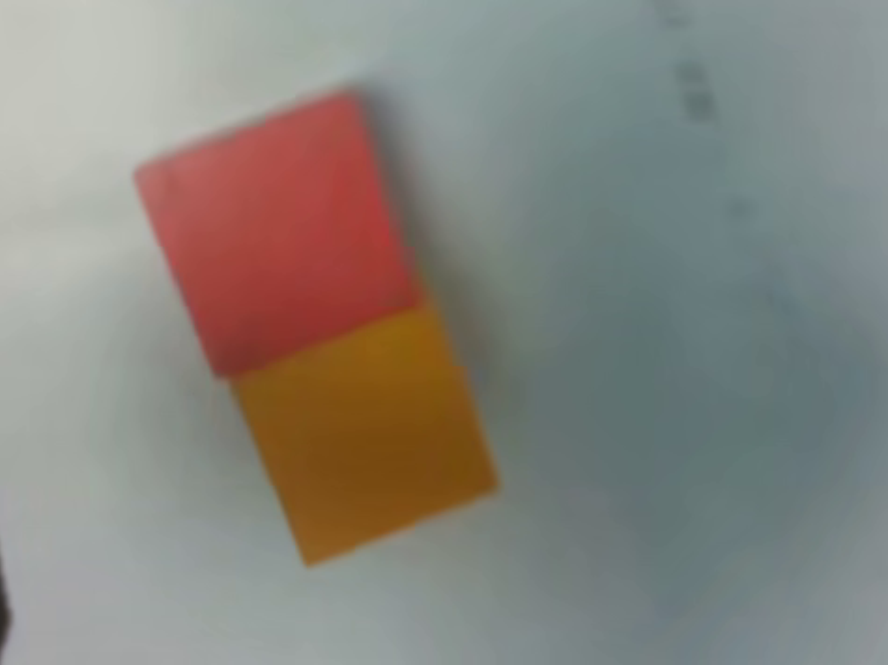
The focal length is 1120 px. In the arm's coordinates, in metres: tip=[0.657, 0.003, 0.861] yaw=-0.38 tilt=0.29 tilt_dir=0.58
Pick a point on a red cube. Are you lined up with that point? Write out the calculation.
Red cube: at (283, 226)
Where the gripper would land: (360, 328)
Error right in the image: about -0.013 m
Error up in the image: about 0.019 m
Image right, in the arm's axes = (cos(yaw), sin(yaw)) = (cos(-0.38), sin(-0.38)) = (0.929, -0.371)
Image up, in the arm's axes = (-sin(yaw), cos(yaw)) = (0.371, 0.929)
Move = error right * image right + error up * image up = -0.013 * (0.929, -0.371) + 0.019 * (0.371, 0.929) = (-0.005, 0.022) m
New position = tip + move = (0.657, 0.003) + (-0.005, 0.022) = (0.652, 0.025) m
Length of the move = sqrt((-0.005)^2 + 0.022^2) = 0.023 m
Lined up (within 0.02 m)? 0.023 >= 0.02, so no
